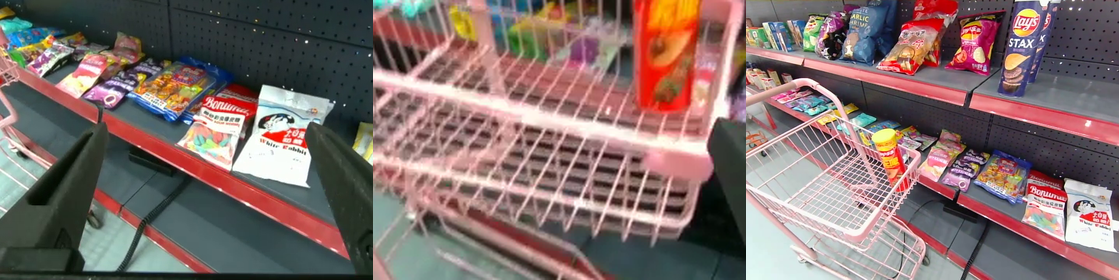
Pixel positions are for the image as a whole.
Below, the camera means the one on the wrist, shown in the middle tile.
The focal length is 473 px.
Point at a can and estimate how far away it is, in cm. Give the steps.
Location: (669, 8)
Opposite edges: (635, 4), (700, 10)
Apparent size = √((700 - 635)² + (10 - 4)²) = 65 px
True size ≈ 6.5 cm
Distance from the camera = focal length · true size / apparent size = 473 · 6.5 / 65 = 47.3 cm
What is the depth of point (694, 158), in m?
0.31
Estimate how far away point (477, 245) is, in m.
1.11
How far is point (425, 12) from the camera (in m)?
1.00
